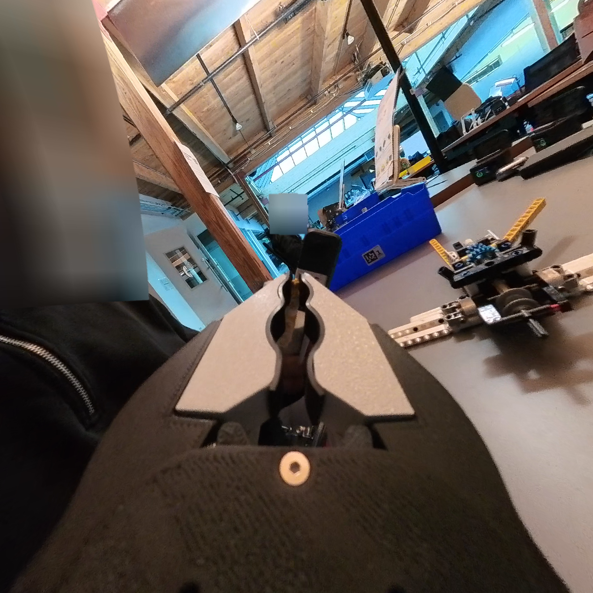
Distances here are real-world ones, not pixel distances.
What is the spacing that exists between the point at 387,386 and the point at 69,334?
290mm

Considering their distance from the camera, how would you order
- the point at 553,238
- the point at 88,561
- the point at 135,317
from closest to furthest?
the point at 88,561, the point at 553,238, the point at 135,317

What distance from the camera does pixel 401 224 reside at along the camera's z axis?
49.1 centimetres

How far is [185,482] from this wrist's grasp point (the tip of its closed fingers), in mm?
118

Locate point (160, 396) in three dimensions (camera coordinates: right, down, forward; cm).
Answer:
(-3.7, 2.7, 6.8)

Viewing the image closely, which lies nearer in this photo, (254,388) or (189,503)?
(189,503)

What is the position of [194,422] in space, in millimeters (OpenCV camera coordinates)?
(-25, 31, 62)

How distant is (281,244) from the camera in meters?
2.365

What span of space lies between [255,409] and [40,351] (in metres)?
0.240

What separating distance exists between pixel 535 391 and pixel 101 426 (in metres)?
0.321

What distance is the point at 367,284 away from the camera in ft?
1.562

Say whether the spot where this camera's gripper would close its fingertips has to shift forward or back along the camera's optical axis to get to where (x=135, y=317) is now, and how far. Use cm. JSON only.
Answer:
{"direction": "forward", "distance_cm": 16.7}

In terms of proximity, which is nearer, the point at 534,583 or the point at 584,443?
the point at 534,583

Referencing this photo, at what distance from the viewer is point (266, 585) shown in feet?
0.121

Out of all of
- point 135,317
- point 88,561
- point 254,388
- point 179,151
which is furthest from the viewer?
point 179,151

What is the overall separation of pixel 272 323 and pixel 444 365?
0.547 ft

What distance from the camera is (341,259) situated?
537 mm

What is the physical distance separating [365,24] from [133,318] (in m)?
6.783

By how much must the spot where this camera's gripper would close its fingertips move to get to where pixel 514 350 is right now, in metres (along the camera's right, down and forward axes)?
(0.151, 0.052, 0.020)

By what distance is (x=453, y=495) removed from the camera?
46mm

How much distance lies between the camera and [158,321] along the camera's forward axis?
1.155 ft

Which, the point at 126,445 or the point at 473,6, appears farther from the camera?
the point at 473,6

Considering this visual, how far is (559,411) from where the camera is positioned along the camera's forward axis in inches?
5.02

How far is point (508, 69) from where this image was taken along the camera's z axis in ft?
14.593

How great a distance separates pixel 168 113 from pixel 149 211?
2.050 meters

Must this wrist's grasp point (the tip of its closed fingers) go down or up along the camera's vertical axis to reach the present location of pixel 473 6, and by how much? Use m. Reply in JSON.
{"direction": "up", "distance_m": 5.132}

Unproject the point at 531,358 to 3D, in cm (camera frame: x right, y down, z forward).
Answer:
(15.2, 4.0, 16.1)
